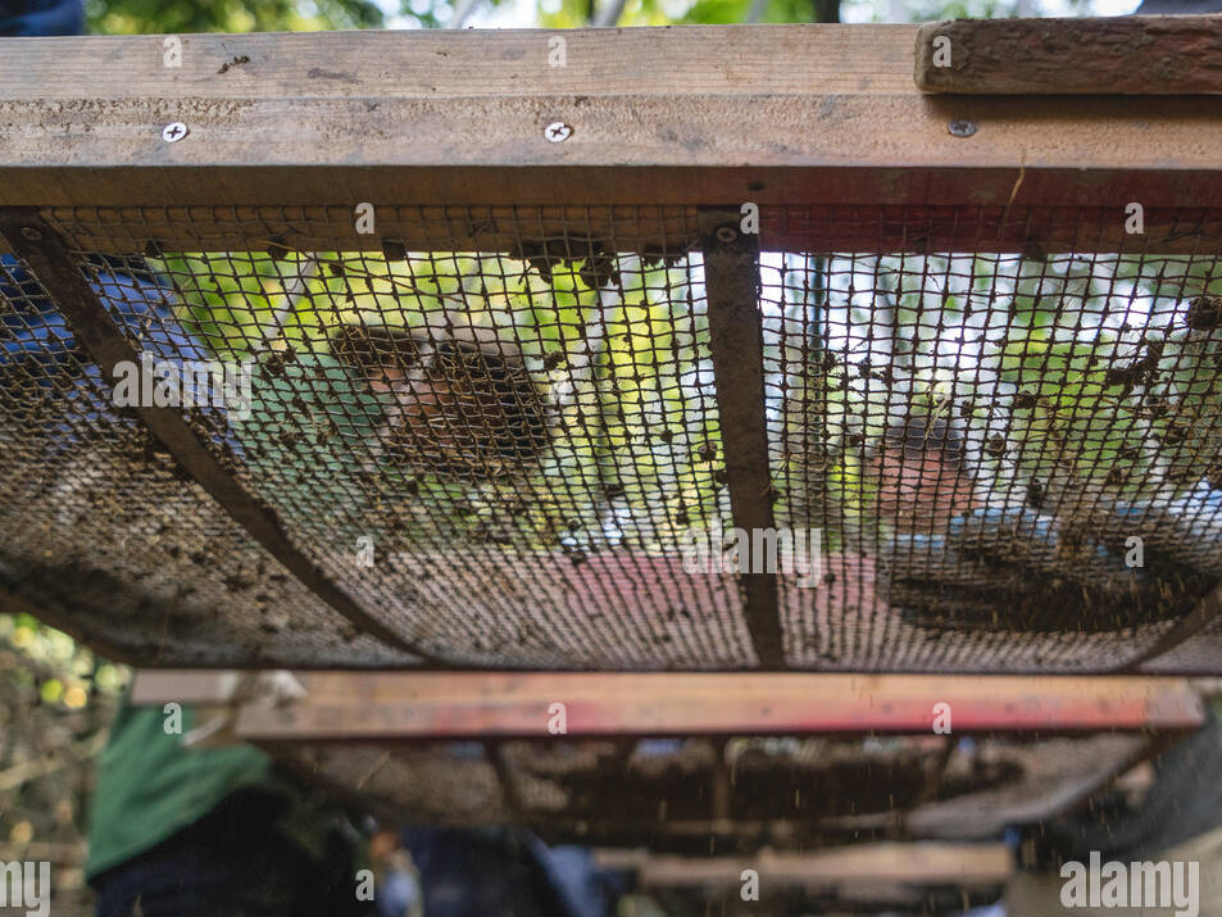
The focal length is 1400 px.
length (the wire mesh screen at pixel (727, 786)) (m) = 1.05
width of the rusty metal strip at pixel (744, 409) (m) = 0.03
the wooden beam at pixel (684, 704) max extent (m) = 1.15
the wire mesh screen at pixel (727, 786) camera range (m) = 1.68
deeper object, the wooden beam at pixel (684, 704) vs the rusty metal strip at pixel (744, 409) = wooden beam
